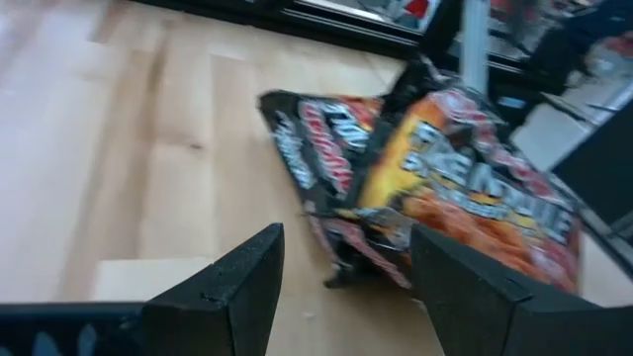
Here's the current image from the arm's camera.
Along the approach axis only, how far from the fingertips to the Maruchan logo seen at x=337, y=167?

Roughly 64 mm

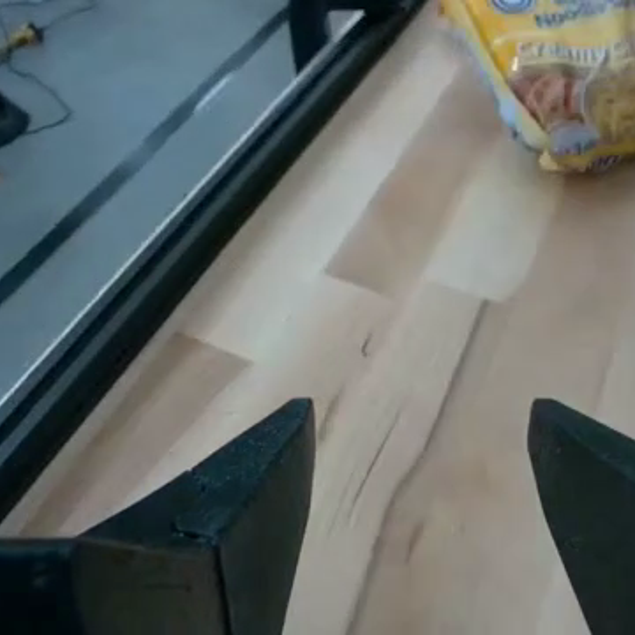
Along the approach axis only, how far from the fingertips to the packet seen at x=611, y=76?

Roughly 199 mm

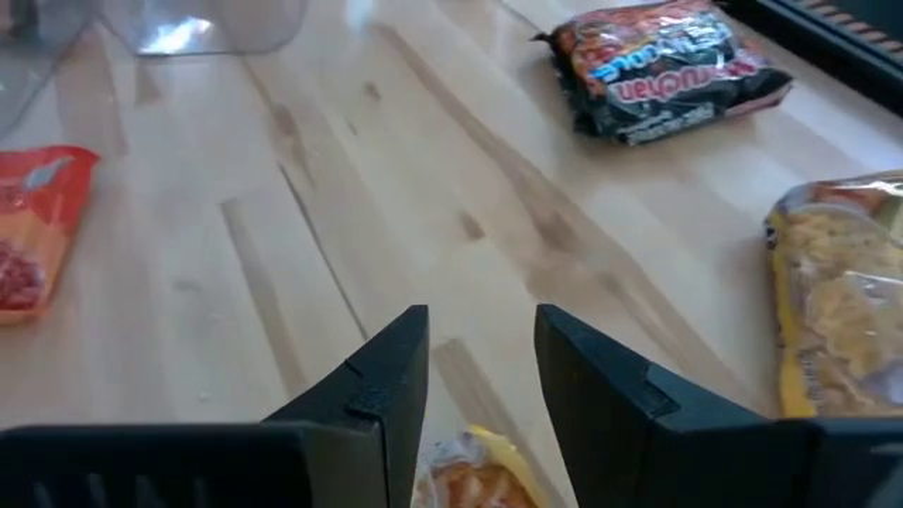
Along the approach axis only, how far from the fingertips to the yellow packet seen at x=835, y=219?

Roughly 107 mm

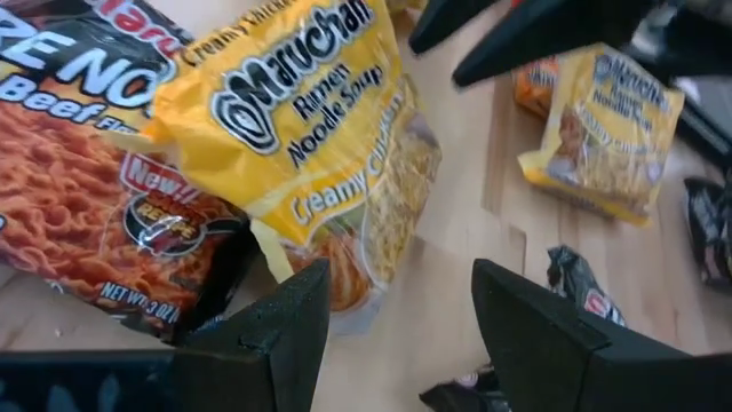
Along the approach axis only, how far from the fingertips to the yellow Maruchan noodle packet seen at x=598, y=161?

Roughly 171 mm

